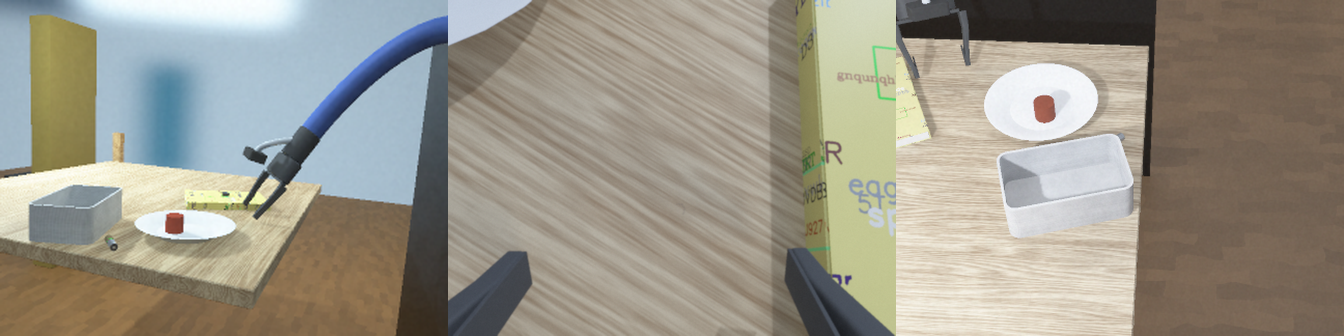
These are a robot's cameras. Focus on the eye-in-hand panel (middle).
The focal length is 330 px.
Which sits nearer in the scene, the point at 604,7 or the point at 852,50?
the point at 852,50

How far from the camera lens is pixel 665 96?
15.3cm

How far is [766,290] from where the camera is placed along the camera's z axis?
0.131 m

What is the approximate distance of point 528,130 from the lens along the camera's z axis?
0.145m

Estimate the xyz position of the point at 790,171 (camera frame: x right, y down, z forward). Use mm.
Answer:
(52, 2, 145)

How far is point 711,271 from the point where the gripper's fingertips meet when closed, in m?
0.026

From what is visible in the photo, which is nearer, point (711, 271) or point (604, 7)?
point (711, 271)

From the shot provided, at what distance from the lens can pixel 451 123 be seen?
0.144 meters

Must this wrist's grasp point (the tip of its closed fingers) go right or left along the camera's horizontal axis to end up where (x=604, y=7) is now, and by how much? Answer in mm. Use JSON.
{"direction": "left", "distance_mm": 28}

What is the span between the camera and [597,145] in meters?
0.145

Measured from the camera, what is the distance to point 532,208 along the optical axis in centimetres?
13.6

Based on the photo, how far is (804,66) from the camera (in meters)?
0.153

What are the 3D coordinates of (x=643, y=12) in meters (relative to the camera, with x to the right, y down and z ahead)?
(-0.014, -0.076, 0.165)

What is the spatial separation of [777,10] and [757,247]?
12.0 cm

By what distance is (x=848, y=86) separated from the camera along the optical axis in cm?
13.8

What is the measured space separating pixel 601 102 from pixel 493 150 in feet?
0.159

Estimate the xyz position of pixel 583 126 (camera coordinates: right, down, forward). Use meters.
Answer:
(-0.038, -0.018, 0.147)

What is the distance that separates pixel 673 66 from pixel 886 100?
94 mm

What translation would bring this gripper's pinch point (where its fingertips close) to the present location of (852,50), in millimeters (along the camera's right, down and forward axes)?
(84, -86, 24)

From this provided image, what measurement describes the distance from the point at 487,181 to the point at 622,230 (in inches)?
2.29

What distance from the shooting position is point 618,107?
0.492 feet

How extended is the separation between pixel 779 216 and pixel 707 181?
3.4 cm

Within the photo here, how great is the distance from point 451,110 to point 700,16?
121mm
